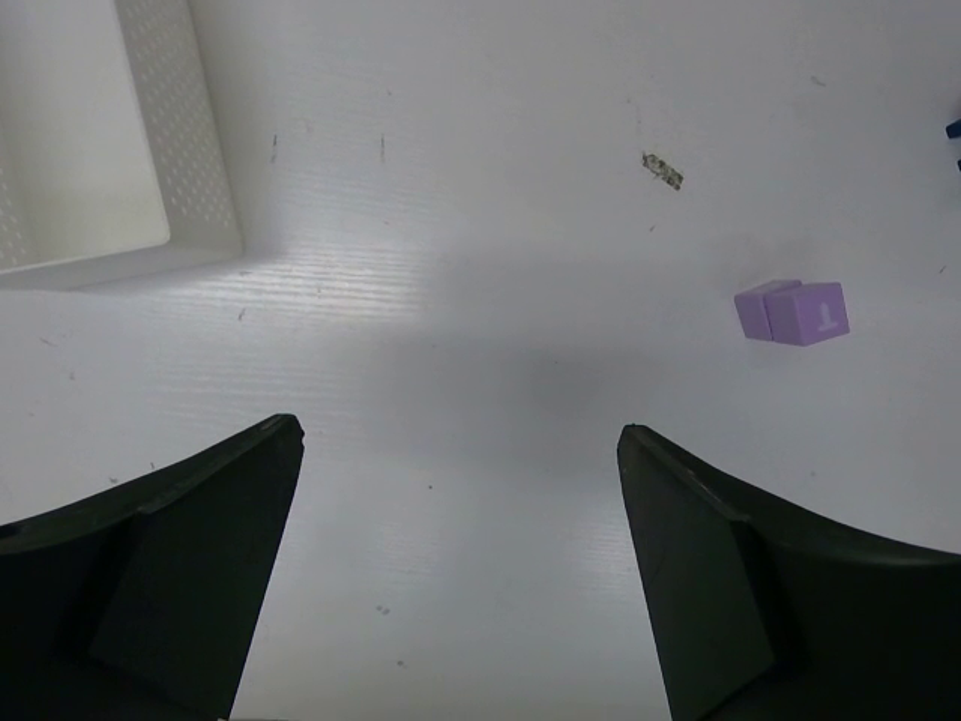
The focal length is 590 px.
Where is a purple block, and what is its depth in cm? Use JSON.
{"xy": [808, 314], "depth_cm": 32.6}
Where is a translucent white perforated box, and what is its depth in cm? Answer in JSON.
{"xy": [114, 191], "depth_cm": 34.7}
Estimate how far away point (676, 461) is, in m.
0.112
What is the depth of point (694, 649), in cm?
9.7
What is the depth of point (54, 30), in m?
0.334
